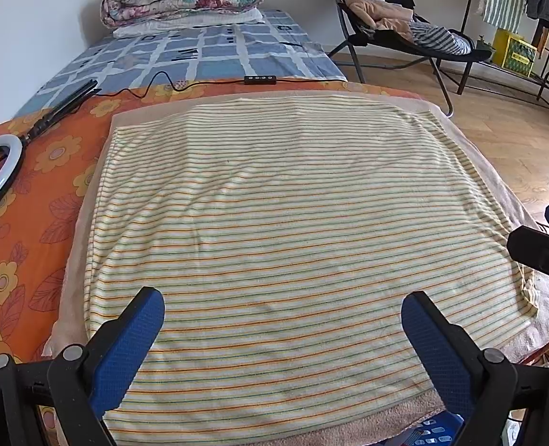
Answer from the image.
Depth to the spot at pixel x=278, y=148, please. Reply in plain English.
Depth: 40.3 centimeters.
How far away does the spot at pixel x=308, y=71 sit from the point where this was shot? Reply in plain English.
It's about 69.2 centimeters away.
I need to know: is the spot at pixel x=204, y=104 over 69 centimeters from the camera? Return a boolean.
False
